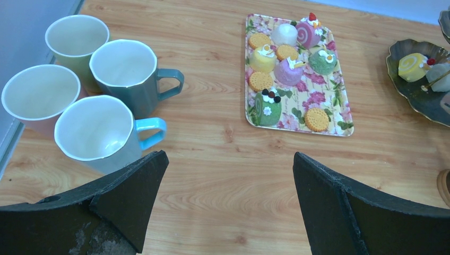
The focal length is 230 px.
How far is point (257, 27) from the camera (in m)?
0.53
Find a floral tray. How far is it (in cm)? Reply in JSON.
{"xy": [319, 92], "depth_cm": 47.6}
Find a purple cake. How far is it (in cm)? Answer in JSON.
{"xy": [288, 71], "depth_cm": 45.0}
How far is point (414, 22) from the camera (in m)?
0.66
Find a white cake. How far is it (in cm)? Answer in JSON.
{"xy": [285, 34], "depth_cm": 49.9}
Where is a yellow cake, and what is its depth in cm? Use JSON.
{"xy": [263, 58], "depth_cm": 45.5}
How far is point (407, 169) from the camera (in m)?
0.43
